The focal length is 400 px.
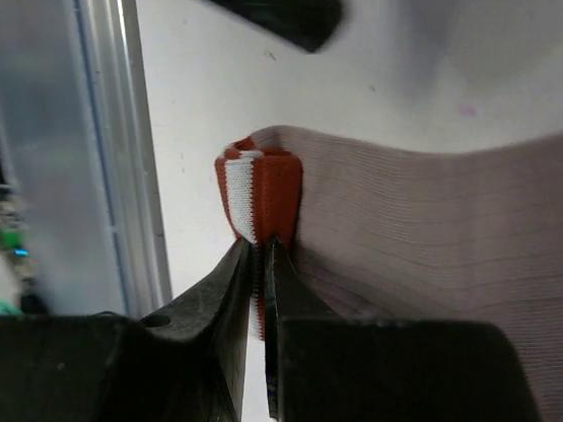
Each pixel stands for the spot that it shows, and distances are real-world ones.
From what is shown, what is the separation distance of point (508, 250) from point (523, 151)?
0.085 ft

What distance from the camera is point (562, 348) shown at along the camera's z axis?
101 mm

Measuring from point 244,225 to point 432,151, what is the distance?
0.067 metres

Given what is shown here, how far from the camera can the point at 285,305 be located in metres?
0.086

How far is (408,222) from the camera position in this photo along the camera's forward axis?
0.409 ft

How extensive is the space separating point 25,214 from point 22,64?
0.272 meters

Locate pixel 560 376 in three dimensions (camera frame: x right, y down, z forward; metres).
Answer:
(0.071, 0.042, 0.103)

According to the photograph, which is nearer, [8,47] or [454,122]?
[454,122]

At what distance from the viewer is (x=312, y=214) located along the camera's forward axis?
0.154 m

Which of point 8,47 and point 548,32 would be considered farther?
point 8,47

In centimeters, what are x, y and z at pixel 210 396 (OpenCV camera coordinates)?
(-1.2, 3.1, 6.7)

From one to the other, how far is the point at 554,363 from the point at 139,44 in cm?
23.6

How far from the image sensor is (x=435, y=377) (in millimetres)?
31

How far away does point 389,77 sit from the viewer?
0.386 feet

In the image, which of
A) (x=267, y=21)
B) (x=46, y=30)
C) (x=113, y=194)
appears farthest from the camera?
(x=46, y=30)

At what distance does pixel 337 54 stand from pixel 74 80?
25.9cm

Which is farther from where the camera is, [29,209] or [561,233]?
[29,209]

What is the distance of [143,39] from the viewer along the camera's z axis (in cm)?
21.9

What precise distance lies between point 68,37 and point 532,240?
1.084 ft

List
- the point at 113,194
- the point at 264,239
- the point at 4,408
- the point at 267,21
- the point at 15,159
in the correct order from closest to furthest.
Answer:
the point at 4,408, the point at 267,21, the point at 264,239, the point at 113,194, the point at 15,159

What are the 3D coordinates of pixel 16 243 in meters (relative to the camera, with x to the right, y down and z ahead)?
(-0.499, 0.062, 0.736)

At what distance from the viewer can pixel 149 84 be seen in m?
0.227

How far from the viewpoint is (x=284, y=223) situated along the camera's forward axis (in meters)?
0.150
